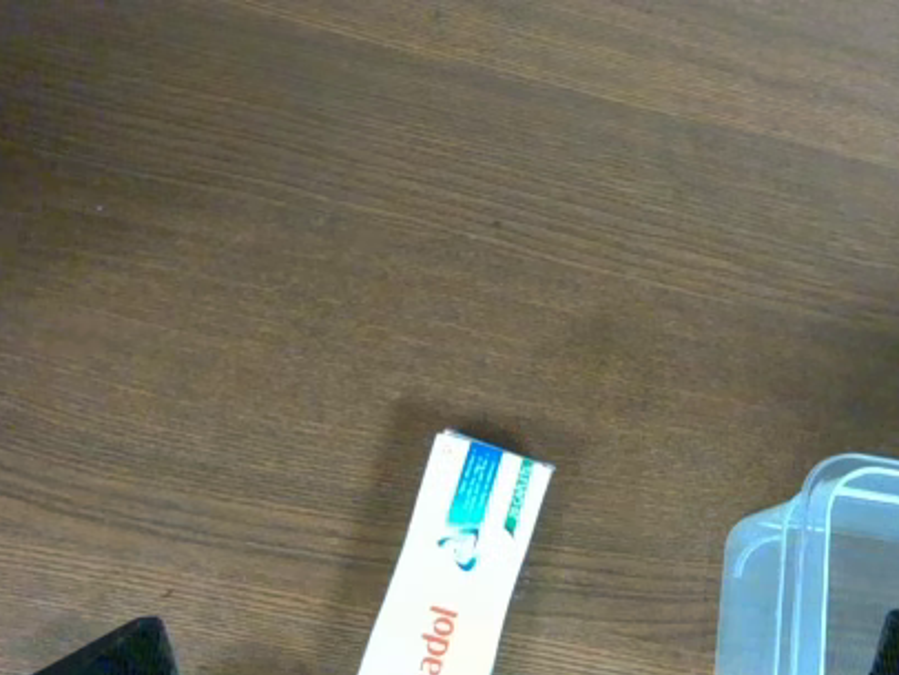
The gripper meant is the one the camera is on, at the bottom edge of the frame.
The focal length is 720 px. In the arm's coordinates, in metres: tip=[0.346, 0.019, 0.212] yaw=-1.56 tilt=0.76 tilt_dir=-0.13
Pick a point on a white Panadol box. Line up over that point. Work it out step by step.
White Panadol box: at (448, 598)
Going straight down, the gripper lands at: (463, 630)
Offset right in the picture ≈ -0.006 m
Offset up in the picture ≈ 0.012 m
Picture right, in the arm's axes = (cos(yaw), sin(yaw)) = (cos(-1.56), sin(-1.56)) = (0.011, -1.000)
Picture up, in the arm's axes = (-sin(yaw), cos(yaw)) = (1.000, 0.011)
Move = offset right × picture right + offset up × picture up = -0.006 × (0.011, -1.000) + 0.012 × (1.000, 0.011) = (0.012, 0.006) m
Target = tip + move = (0.346, 0.019) + (0.012, 0.006) = (0.358, 0.025) m
Length of the move = √(0.012² + 0.006²) = 0.013 m
Lined up before the move (within 0.02 m)? 0.013 < 0.02, so yes
